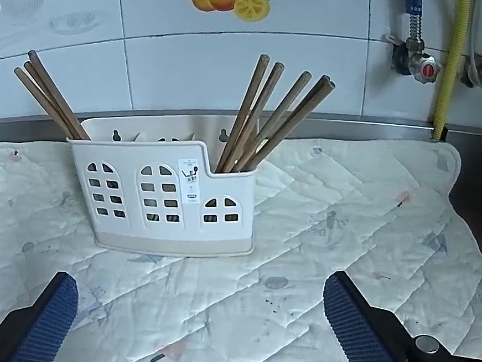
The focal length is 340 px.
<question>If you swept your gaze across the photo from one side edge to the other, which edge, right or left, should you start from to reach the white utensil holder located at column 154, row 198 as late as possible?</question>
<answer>Right.</answer>
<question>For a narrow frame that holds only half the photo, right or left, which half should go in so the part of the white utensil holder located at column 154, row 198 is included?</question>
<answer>Left.</answer>
